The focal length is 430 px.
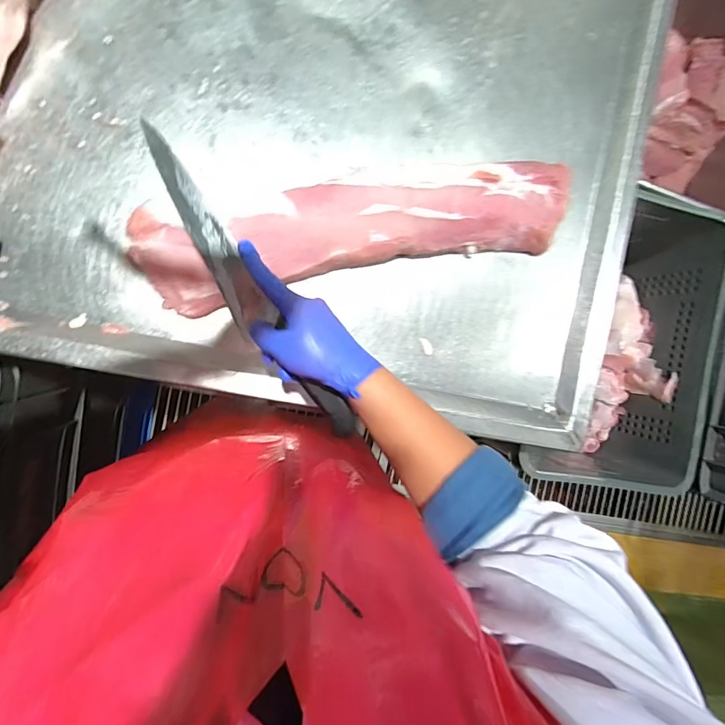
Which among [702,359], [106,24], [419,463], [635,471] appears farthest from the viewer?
[635,471]

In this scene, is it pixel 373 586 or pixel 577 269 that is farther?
pixel 577 269

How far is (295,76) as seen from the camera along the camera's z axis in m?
0.540

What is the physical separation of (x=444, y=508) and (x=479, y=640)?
0.134m

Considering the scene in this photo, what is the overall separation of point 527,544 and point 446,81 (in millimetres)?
568

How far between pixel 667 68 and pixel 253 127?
1247 millimetres

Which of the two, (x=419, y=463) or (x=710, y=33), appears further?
(x=710, y=33)

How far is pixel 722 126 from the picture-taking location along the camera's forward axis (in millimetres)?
1141

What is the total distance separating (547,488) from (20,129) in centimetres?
173.8

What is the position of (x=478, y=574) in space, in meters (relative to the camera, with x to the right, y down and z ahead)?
(0.088, 0.160, 0.324)

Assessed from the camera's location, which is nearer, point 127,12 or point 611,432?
point 127,12

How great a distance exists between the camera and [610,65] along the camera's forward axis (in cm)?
59.6

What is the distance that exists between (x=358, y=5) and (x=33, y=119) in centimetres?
41.6

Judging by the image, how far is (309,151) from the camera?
535mm

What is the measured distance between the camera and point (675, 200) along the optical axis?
0.802 m

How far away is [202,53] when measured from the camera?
1.705 ft

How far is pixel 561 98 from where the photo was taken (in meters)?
0.592

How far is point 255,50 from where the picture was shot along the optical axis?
53.1 cm

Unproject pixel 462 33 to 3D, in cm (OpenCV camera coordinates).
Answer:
(13.2, -43.5, 56.8)

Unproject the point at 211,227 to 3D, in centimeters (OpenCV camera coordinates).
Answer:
(-14.9, -13.3, 42.4)

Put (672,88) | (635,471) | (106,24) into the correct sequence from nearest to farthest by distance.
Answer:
(106,24)
(635,471)
(672,88)

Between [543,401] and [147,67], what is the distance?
65.9 cm

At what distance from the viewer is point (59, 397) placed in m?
0.735
